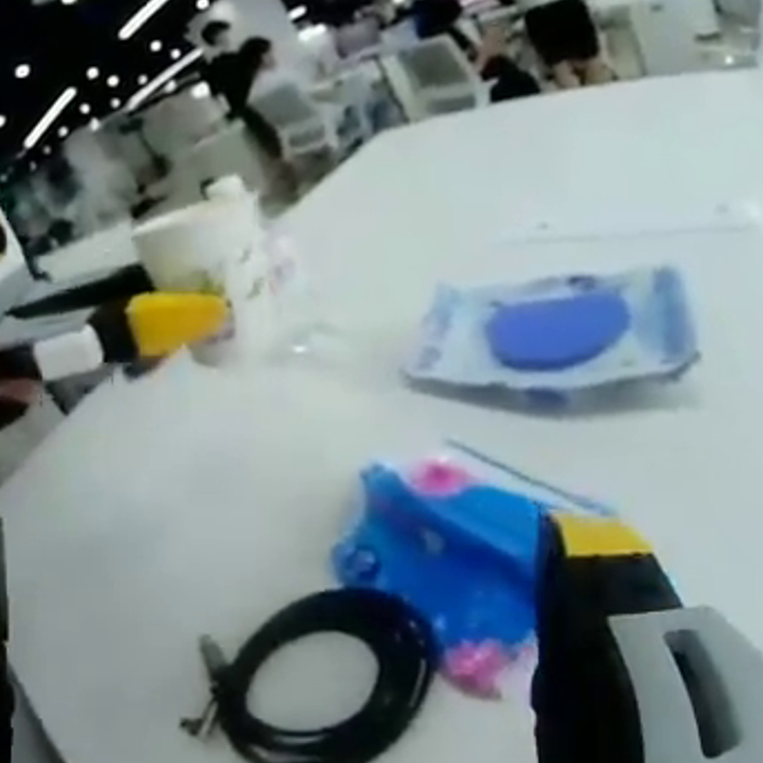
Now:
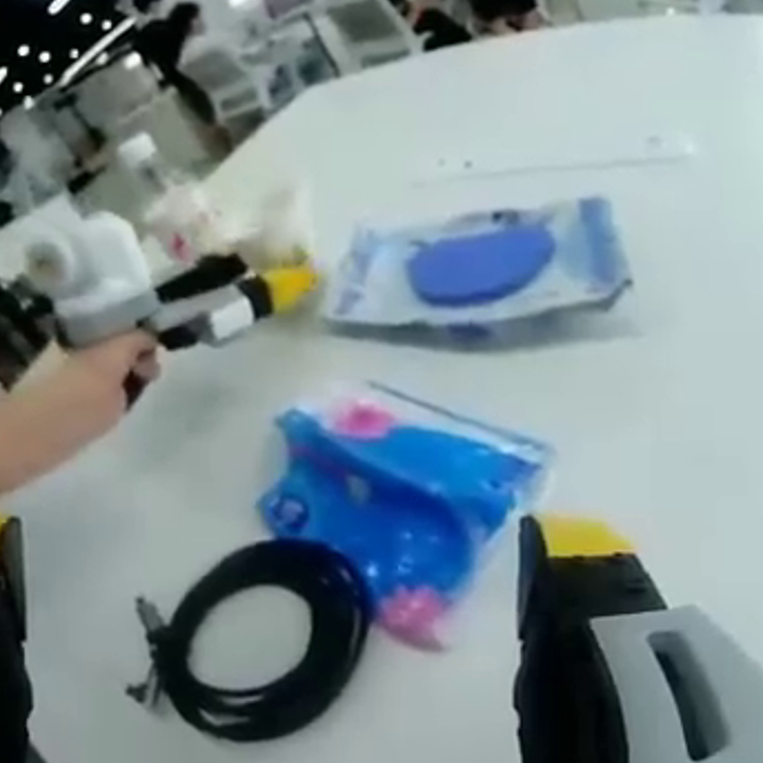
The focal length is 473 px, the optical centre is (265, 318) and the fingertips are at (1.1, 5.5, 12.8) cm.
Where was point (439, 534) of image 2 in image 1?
[509, 592]
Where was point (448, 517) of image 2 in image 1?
[518, 575]
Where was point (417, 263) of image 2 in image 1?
[495, 325]
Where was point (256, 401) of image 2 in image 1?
[333, 452]
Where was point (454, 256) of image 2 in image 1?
[531, 320]
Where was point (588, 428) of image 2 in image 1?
[659, 497]
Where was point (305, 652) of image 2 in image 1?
[368, 698]
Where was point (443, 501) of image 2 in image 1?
[515, 560]
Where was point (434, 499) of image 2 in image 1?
[506, 558]
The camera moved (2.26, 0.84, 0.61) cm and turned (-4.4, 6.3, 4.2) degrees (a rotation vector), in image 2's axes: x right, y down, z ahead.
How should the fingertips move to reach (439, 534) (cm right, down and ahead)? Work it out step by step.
Match in image 1: (509, 592)
Lens distortion: too large to triangulate
Depth ≈ 17.7 cm
Right of the camera ≈ 7.4 cm
Down from the camera ≈ 9.3 cm
Offset = (right, down, depth) − fingertips = (7.4, 9.3, 17.7) − (1.1, 5.5, 12.8) = (6.3, 3.8, 4.9) cm
Between the fingers? no
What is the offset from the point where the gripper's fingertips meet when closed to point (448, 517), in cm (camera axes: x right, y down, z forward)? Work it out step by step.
Match in image 1: (518, 575)
Lens distortion: too large to triangulate
Depth ≈ 17.4 cm
Right of the camera ≈ 7.6 cm
Down from the camera ≈ 8.3 cm
Offset = (right, down, depth) − fingertips = (7.6, 8.3, 17.4) − (1.1, 5.5, 12.8) = (6.5, 2.8, 4.6) cm
Between the fingers? no
